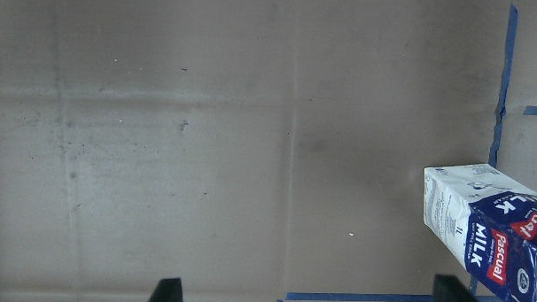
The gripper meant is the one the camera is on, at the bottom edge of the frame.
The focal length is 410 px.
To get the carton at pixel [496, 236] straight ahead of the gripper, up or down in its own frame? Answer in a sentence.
For pointing at the carton at pixel [496, 236], the required vertical shift in the end effector's frame is down.
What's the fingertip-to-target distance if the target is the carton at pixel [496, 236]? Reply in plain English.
Straight-line range from the fingertips to the carton at pixel [496, 236]: 24.2 centimetres.
